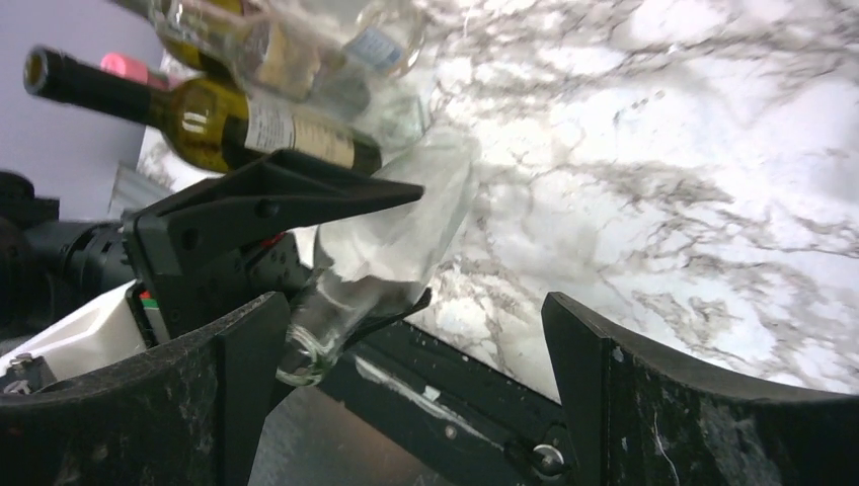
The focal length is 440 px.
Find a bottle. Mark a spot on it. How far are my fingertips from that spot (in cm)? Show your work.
Where the fingertips would meet: at (416, 301), depth ≈ 14.9 cm
Bottle: at (222, 127), depth ≈ 32.2 cm
Ahead = object depth − fingertip depth = 32.2 − 14.9 = 17.3 cm
Right of the fingertips ≈ -15.0 cm
Down from the fingertips ≈ -10.7 cm
Straight-line distance = √(ahead² + right² + down²) = √(17.3² + (-15.0)² + (-10.7)²) = 25.3 cm
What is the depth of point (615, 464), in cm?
9.2
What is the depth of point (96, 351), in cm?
14.9
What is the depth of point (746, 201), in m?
0.323
